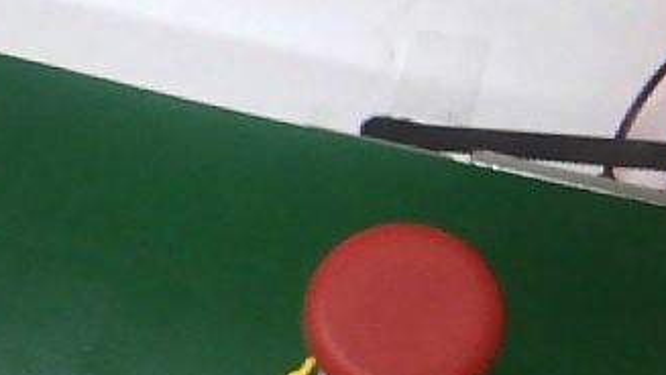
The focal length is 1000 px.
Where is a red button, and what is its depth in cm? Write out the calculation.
Pixel: (404, 300)
Opposite edges: (306, 318), (504, 318)
Span in pixels = 504 - 306 = 198 px
Real span ≈ 3.8 cm
Distance = focal length · real span / span in pixels = 1000 · 3.8 / 198 = 19.2 cm
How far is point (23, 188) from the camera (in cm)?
29.8
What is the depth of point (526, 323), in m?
0.264
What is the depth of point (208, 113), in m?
0.302
